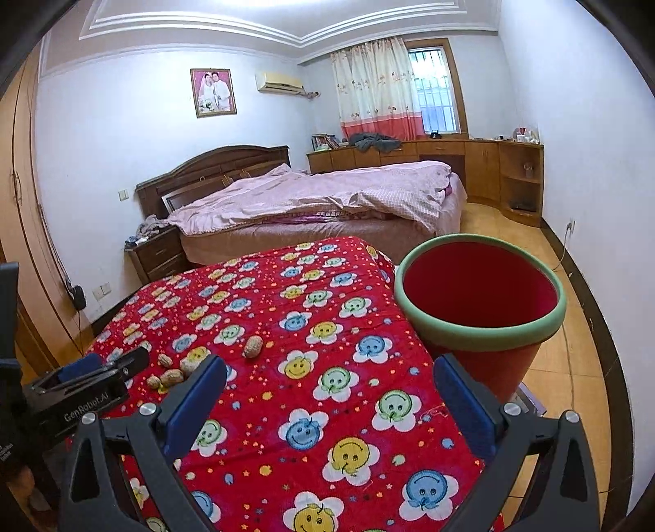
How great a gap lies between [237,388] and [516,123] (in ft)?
12.10

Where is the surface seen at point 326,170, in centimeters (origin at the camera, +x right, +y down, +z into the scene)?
(-3.5, -172.6, 351.8)

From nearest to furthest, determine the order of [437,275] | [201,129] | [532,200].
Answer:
[437,275] < [532,200] < [201,129]

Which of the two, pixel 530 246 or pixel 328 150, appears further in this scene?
pixel 328 150

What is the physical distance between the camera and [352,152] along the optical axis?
10.406ft

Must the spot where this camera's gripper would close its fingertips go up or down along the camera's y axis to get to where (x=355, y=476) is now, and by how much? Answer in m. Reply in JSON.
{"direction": "down", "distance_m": 0.090}

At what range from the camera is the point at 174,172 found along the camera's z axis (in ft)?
6.13

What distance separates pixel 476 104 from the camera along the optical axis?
219.8 centimetres

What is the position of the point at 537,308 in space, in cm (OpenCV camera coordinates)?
(31.5, 3.6, 28.0)

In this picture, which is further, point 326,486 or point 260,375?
point 260,375

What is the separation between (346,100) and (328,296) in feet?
12.76

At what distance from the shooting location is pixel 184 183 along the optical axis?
1.99 m

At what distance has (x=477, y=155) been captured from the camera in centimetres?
224.7

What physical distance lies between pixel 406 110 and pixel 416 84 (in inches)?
19.50

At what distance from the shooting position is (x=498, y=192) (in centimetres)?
222.4

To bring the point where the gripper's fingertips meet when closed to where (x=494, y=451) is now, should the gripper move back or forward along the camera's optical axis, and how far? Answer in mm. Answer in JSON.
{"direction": "back", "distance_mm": 78}

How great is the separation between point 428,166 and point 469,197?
1.30 metres

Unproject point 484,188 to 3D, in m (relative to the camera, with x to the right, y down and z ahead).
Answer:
(1.828, -1.128, 2.368)

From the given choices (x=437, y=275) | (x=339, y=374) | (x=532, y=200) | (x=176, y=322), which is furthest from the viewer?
(x=532, y=200)

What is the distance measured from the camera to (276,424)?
17.7 centimetres

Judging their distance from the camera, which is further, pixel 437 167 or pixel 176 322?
pixel 437 167

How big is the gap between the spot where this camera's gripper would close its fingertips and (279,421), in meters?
0.10

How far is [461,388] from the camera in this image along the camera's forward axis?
0.258ft

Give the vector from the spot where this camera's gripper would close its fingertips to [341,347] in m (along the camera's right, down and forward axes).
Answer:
(0.012, 0.026, 0.116)

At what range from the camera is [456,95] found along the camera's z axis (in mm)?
2301

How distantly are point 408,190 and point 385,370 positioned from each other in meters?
0.86

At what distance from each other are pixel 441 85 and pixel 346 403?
3.96 meters
